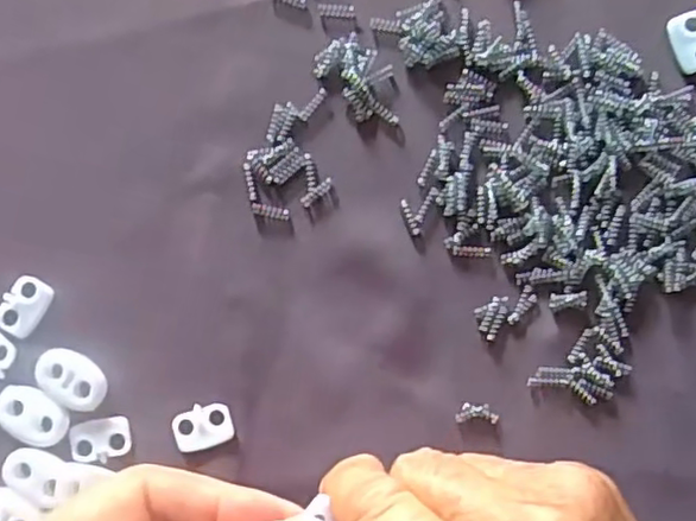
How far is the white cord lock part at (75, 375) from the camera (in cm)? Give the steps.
Edges: (38, 357), (103, 400)
Actual span ≈ 2.4 cm
Apparent span = √((103 - 38)² + (400 - 357)²) = 78 px
Focal length ≈ 760 px
Depth = focal length · actual span / apparent span = 760 · 2.4 / 78 = 23.4 cm
